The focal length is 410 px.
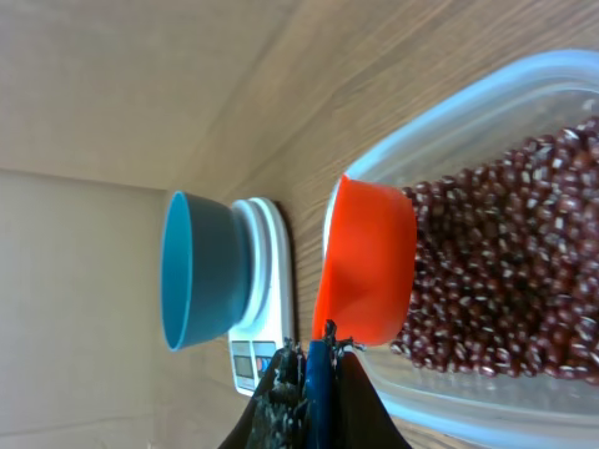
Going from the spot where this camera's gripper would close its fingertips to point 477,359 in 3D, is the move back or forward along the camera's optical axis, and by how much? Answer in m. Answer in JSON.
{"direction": "forward", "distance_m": 0.079}

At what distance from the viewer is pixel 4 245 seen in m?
1.01

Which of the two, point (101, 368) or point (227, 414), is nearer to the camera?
point (227, 414)

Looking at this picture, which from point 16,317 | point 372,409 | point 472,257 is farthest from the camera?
point 16,317

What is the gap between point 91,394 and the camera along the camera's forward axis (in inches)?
41.22

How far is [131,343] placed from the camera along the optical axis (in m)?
1.11

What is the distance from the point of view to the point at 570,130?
13.5 centimetres

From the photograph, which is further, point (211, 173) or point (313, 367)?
point (211, 173)

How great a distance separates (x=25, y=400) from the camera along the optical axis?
98.2cm

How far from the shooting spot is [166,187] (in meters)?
1.14

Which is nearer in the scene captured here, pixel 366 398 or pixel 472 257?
pixel 366 398

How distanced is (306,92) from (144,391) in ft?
3.24

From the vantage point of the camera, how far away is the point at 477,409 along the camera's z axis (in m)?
0.14

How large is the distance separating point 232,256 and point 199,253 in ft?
0.11

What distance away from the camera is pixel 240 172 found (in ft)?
1.95

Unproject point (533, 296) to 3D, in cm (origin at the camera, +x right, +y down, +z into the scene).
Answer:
(9.8, 3.0, 16.3)

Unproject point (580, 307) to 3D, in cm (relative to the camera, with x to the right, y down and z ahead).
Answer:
(10.9, 3.2, 14.9)

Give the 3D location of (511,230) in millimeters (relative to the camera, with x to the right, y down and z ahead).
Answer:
(90, 2, 167)

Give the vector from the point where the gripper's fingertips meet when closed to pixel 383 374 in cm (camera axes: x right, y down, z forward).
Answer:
(3.2, 3.5, 9.0)

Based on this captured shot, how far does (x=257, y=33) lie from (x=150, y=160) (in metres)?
0.52

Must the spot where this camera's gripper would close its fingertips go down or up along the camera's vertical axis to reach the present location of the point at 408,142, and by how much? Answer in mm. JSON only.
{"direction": "up", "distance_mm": 69}

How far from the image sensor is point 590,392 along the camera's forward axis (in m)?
0.13

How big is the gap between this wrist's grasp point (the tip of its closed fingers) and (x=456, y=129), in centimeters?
10.6

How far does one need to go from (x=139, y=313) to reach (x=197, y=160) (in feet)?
1.71

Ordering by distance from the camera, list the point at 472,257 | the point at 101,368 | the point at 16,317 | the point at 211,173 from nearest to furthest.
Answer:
1. the point at 472,257
2. the point at 211,173
3. the point at 16,317
4. the point at 101,368

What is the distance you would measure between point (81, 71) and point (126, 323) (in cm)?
72.6

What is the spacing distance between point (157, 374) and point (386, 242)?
3.647 ft
